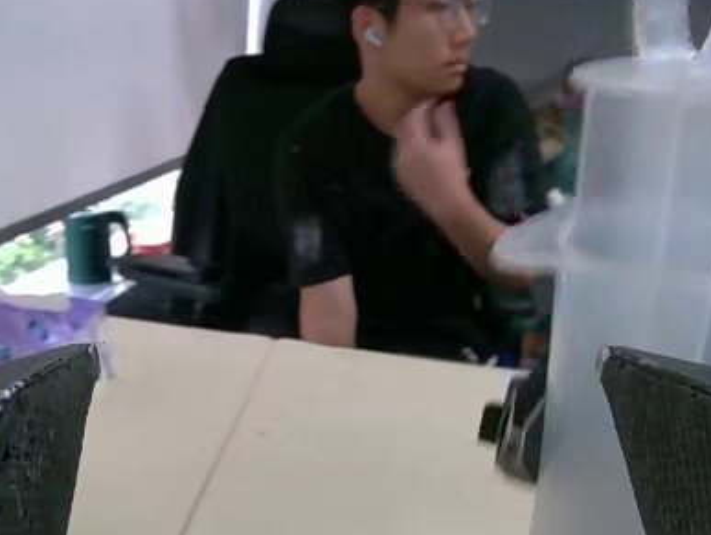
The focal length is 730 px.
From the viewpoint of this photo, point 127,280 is one thousand one hundred sixty-four millimetres away.
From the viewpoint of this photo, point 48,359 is eighty-five millimetres away.
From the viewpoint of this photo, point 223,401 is six hundred fourteen millimetres away.
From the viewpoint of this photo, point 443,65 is nine hundred fifty-five millimetres away.
